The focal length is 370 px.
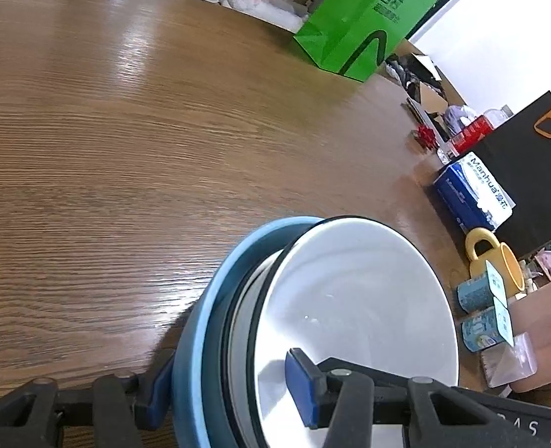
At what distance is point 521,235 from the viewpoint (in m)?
0.64

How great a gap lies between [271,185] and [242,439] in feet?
1.02

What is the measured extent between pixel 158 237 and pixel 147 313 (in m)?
0.07

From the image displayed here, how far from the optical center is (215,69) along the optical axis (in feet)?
1.53

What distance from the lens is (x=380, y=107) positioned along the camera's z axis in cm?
76.8

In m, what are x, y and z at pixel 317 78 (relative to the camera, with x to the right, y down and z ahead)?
(0.082, -0.268, 0.648)

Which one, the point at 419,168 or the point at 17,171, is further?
the point at 419,168

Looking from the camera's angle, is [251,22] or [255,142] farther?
[251,22]

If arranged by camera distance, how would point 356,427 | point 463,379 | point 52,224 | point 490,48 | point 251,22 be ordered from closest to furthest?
point 356,427 < point 52,224 < point 463,379 < point 251,22 < point 490,48

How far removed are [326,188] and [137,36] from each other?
31.3 centimetres

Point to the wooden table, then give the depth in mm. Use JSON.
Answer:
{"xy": [38, 135], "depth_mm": 262}

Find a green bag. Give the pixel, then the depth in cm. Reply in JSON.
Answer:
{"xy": [361, 25], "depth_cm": 62.3}

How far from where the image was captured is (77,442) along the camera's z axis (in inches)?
6.37

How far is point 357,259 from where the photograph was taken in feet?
0.60

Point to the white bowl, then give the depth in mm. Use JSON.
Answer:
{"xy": [361, 304], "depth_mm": 191}

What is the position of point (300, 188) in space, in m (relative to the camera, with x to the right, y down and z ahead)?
(0.029, -0.040, 0.427)

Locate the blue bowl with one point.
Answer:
(194,373)

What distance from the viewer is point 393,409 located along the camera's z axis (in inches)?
3.74

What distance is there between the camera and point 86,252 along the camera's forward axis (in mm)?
240

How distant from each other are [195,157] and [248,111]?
134 millimetres

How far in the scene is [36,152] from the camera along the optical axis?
254 mm
